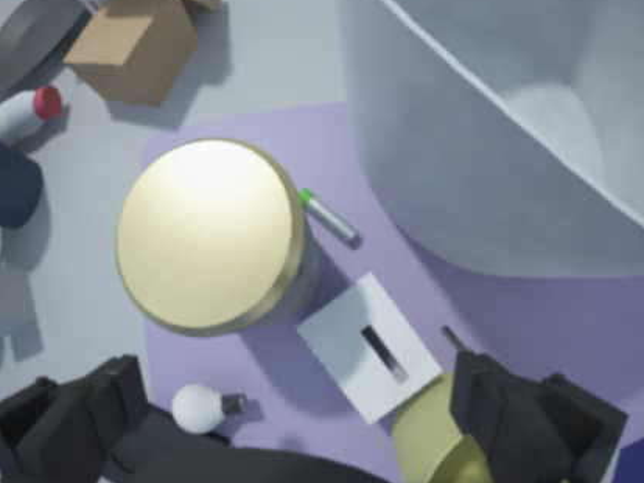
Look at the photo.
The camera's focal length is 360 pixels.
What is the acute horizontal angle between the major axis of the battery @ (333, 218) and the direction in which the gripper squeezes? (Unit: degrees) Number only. 43
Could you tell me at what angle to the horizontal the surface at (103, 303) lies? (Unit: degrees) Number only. 0
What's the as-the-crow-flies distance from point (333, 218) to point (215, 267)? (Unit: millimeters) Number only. 114
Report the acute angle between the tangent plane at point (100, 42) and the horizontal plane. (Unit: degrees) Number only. 0
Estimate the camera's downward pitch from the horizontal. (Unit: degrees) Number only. 79
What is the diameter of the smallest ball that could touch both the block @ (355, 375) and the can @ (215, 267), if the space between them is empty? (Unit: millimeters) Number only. 7
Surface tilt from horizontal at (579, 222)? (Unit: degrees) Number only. 88
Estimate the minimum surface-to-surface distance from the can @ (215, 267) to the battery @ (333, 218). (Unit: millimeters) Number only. 8
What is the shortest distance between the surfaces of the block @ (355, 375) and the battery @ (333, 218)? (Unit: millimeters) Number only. 23
